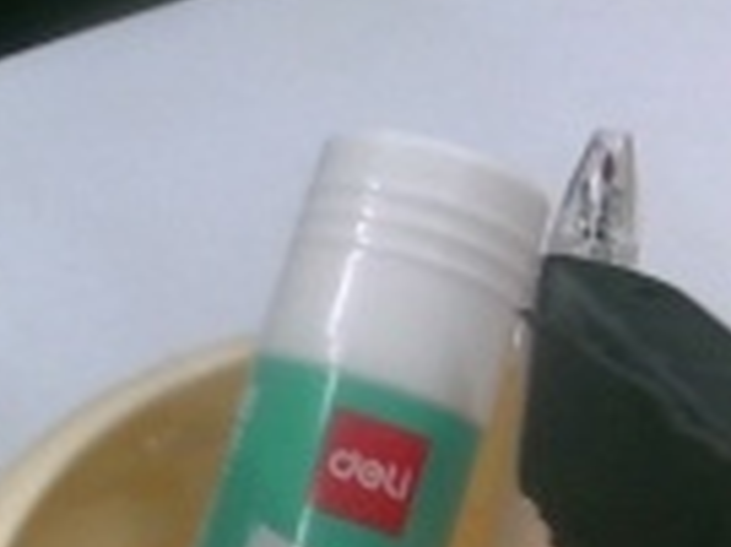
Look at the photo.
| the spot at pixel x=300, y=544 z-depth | 11.2 cm |
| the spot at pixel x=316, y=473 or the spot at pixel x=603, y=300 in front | The spot at pixel x=603, y=300 |
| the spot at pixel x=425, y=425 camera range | 11.8 cm |
